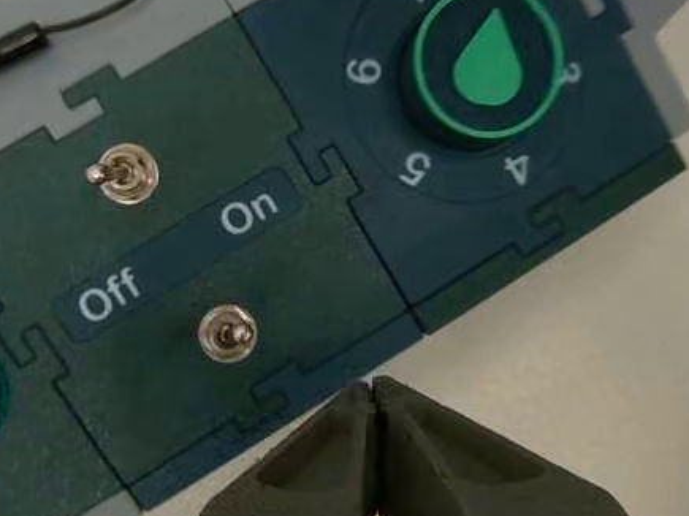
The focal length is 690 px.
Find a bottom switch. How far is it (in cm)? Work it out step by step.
Position in the image: (228, 331)
Edges: (207, 313), (248, 354)
Apparent size = sqrt((248 - 207)^2 + (354 - 313)^2) = 58 px
Real size ≈ 1.6 cm
Depth = focal length * real size / apparent size = 690 * 1.6 / 58 = 19.0 cm
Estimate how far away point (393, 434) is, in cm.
11.3
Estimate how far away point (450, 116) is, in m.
0.18
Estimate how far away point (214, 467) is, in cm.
19.9
